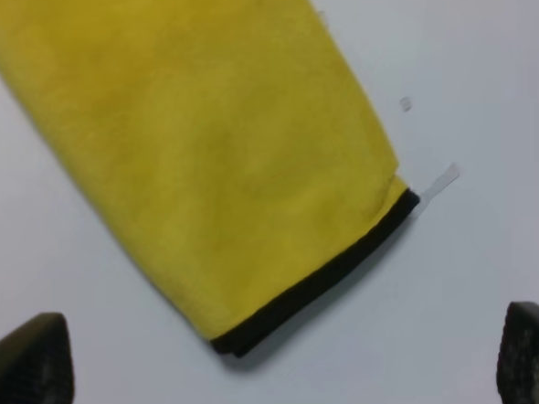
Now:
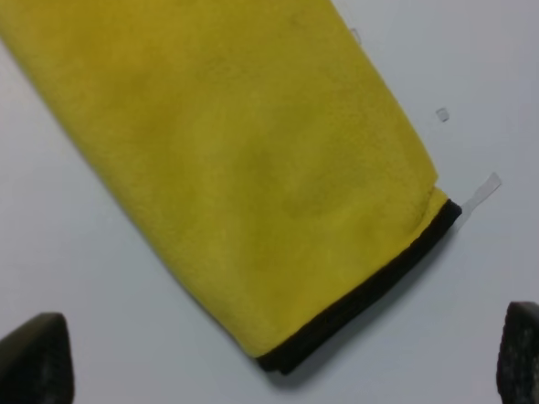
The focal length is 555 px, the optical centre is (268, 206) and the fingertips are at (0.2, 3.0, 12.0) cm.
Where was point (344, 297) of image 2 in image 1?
[302, 281]
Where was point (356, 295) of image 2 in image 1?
[314, 280]
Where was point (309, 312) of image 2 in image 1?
[265, 295]
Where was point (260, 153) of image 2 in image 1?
[221, 134]
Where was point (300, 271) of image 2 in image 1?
[257, 254]
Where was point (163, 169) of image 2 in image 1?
[119, 147]
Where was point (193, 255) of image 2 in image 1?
[148, 236]
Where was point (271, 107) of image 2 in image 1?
[234, 88]
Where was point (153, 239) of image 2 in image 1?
[107, 217]
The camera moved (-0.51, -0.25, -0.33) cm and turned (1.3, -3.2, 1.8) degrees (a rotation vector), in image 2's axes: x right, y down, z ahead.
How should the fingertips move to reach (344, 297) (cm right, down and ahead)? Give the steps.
Same point in image 1: (302, 281)
Lens distortion: small
With the camera's turn undone = (302, 281) rotated by (-1.3, 3.2, -1.8) degrees = (336, 293)
Parallax in x = 336 - 344 = -8 px, too small to triangulate
Depth by eye ≈ 27.7 cm
Right of the camera = (x - centre x) × depth / focal length = (344 - 268) × 27.7 / 555 = 3.8 cm
Down from the camera = (y - centre y) × depth / focal length = (297 - 206) × 27.7 / 555 = 4.5 cm
Offset = (right, down, depth) - fingertips = (3.8, 4.5, 27.7) - (0.2, 3.0, 12.0) = (3.6, 1.5, 15.7) cm
Between the fingers? no
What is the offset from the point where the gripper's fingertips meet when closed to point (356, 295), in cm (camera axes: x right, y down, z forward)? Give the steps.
Same point in image 1: (314, 280)
Lens distortion: small
With the camera's turn undone = (314, 280) rotated by (-1.3, 3.2, -1.8) degrees = (348, 291)
Parallax in x = 348 - 356 = -8 px, too small to triangulate
Depth by eye ≈ 28.0 cm
Right of the camera = (x - centre x) × depth / focal length = (356 - 268) × 28.0 / 555 = 4.4 cm
Down from the camera = (y - centre y) × depth / focal length = (295 - 206) × 28.0 / 555 = 4.5 cm
Offset = (right, down, depth) - fingertips = (4.4, 4.5, 28.0) - (0.2, 3.0, 12.0) = (4.2, 1.5, 16.0) cm
Between the fingers? no
